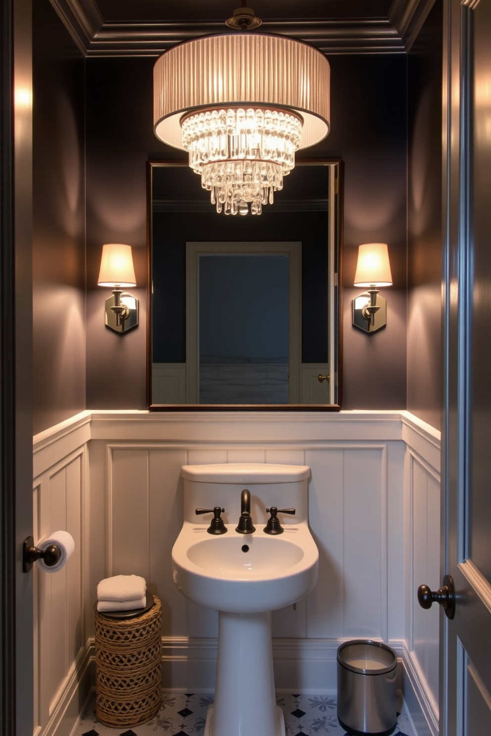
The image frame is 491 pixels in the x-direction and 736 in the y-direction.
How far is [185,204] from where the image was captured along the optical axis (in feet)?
7.66

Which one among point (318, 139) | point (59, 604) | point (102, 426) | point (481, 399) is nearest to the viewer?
point (481, 399)

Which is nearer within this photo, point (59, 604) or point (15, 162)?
point (15, 162)

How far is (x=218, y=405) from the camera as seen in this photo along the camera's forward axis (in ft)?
7.72

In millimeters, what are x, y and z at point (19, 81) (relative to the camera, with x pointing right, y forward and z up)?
(-356, 982, 450)

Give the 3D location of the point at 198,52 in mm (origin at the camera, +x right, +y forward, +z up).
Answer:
(-105, 1407, 710)

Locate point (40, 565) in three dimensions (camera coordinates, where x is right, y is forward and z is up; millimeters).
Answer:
(-432, 1317, -417)

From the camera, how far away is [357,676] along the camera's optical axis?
2127mm

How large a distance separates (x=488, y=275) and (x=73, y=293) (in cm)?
164

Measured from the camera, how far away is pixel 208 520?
2.30m

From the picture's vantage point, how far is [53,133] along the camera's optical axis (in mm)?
1951

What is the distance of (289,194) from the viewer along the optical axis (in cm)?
233

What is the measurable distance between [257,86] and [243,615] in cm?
150

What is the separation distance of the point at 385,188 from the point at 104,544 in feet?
5.63

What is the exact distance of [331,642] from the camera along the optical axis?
7.80ft

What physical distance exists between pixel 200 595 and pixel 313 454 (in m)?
0.75

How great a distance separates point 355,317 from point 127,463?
1029mm

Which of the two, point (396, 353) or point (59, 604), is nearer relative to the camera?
point (59, 604)

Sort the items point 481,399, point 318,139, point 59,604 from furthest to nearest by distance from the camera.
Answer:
point 59,604
point 318,139
point 481,399

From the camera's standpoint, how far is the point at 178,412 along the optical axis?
2.35m

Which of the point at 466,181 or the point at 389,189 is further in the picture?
the point at 389,189

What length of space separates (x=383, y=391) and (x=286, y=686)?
1184 millimetres

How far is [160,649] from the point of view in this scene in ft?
7.36
